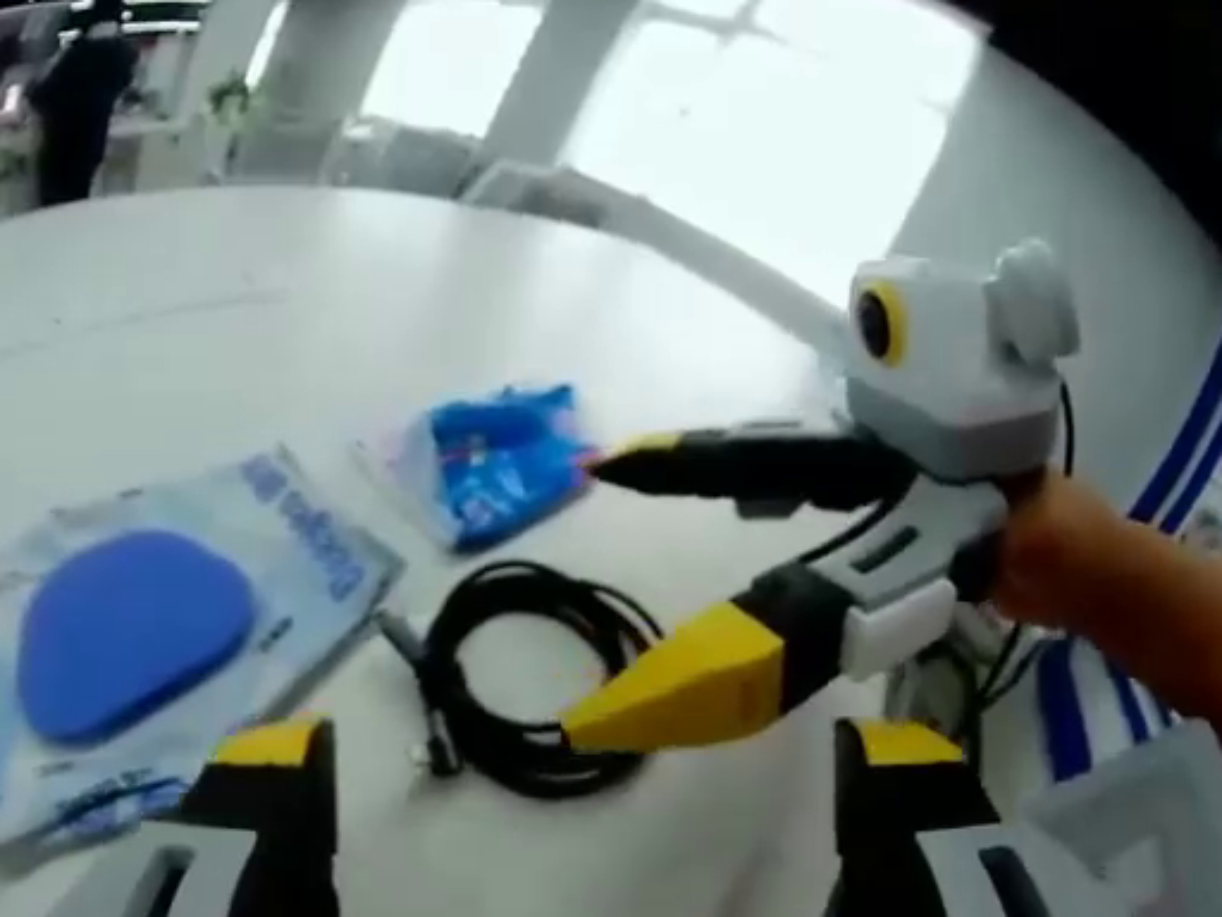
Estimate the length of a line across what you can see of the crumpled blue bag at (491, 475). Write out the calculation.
Physical size ≈ 7.7 cm
Edge pixels: (455, 399), (518, 533)
Apparent size = √((518 − 455)² + (533 − 399)²) = 148 px
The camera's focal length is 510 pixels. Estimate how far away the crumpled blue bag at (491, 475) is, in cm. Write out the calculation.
Distance from the camera = focal length × physical size ÷ apparent size = 510 × 7.7 ÷ 148 = 26.5 cm
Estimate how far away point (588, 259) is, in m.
1.026
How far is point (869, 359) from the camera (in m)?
0.146
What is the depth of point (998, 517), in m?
0.103
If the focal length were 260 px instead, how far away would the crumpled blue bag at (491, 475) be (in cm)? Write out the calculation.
Distance from the camera = focal length × physical size ÷ apparent size = 260 × 7.7 ÷ 148 = 13.5 cm
